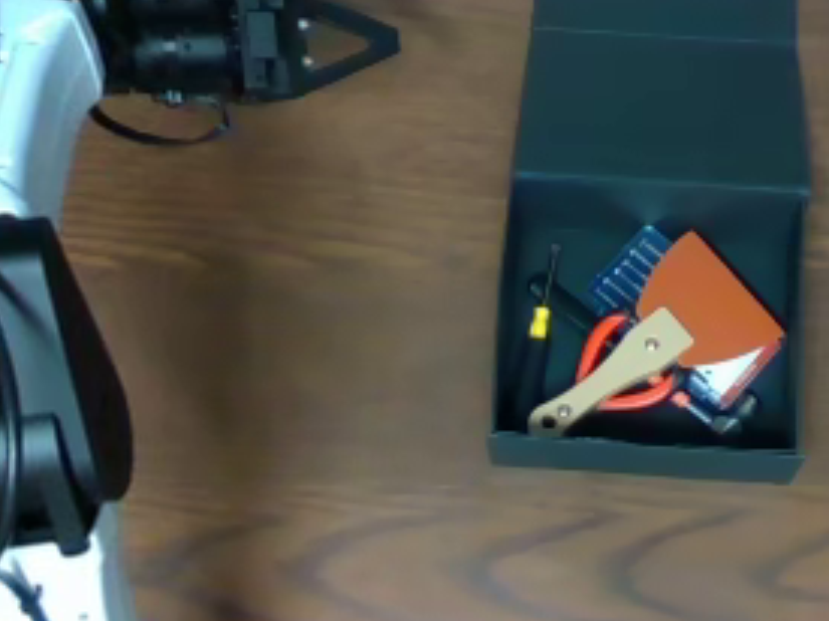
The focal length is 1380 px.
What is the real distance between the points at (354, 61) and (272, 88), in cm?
5.6
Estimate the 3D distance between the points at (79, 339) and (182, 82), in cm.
27.3
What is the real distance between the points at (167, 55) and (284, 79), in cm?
6.6
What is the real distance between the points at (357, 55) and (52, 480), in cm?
36.5
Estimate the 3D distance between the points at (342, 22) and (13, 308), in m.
0.350
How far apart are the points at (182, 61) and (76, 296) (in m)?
0.258
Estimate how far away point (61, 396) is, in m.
0.540
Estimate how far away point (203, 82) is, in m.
0.788
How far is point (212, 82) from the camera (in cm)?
79.0
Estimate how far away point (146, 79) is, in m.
0.773
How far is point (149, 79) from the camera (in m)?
0.774
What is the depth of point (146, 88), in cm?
78.0
